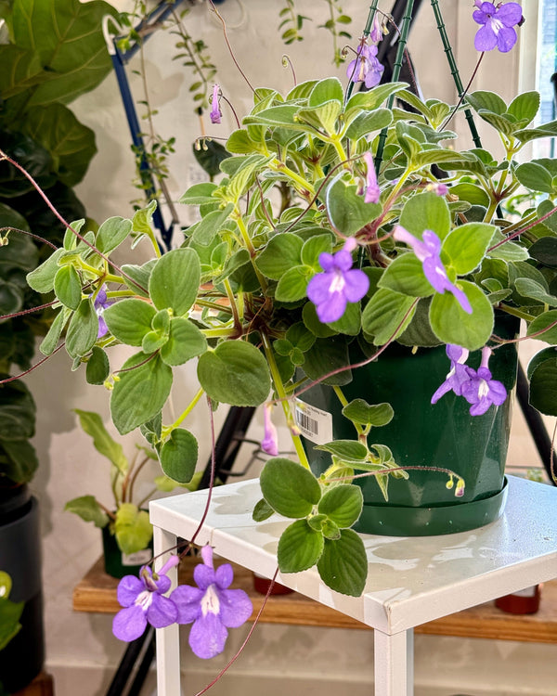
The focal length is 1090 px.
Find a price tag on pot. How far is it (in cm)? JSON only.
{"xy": [314, 422], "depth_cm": 88.4}
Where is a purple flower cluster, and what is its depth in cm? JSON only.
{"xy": [183, 605], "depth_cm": 70.7}
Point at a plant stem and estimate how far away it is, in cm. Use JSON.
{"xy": [283, 397], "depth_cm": 80.1}
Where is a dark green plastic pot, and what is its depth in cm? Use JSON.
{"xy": [427, 442], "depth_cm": 84.8}
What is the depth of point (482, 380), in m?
0.763
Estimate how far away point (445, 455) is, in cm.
85.0
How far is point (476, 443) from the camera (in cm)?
86.1
